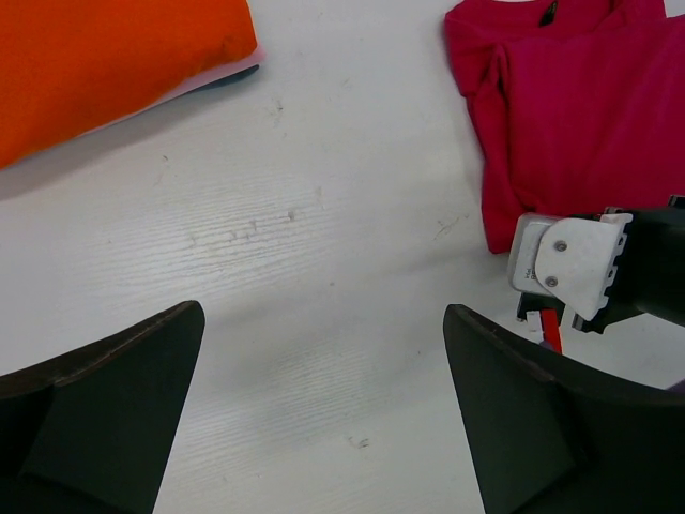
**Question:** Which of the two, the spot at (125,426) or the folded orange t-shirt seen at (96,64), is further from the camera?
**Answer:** Of the spot at (125,426) and the folded orange t-shirt seen at (96,64), the camera is farther from the folded orange t-shirt seen at (96,64).

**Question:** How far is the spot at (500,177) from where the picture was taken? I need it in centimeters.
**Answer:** The distance between the lens and the spot at (500,177) is 35.2 cm.

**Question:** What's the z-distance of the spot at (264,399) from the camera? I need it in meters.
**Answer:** In camera coordinates, the spot at (264,399) has a depth of 0.320 m.

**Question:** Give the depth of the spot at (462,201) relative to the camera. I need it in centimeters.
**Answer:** The spot at (462,201) has a depth from the camera of 35.9 cm.

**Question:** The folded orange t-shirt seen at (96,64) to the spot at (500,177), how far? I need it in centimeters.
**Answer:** Measured in 3D, the distance from the folded orange t-shirt seen at (96,64) to the spot at (500,177) is 30.2 cm.

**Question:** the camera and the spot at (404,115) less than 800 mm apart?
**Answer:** yes

